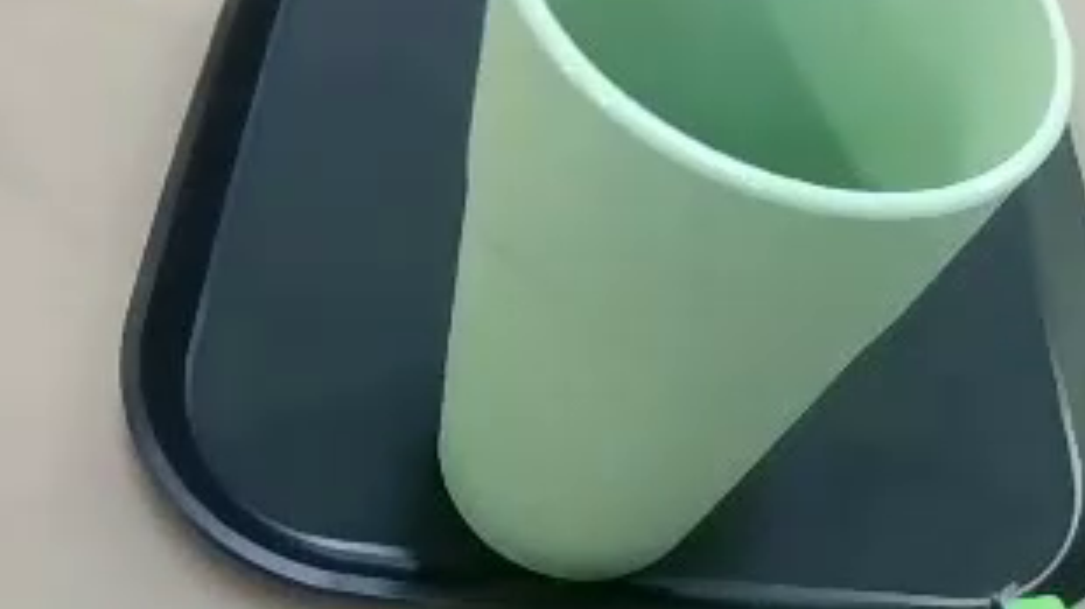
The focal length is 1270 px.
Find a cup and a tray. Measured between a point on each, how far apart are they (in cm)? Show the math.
Cup: at (778, 57), depth ≈ 23.5 cm
Tray: at (964, 467), depth ≈ 32.5 cm
Difference across the image ≈ 11.2 cm
Depth difference = 32.5 - 23.5 = 9.0 cm
Total distance = √(difference across the image² + depth difference²) = √(11.2² + 9.0²) = 14.4 cm
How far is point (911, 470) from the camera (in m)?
0.321
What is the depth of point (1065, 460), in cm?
33.5
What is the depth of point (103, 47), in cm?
33.7
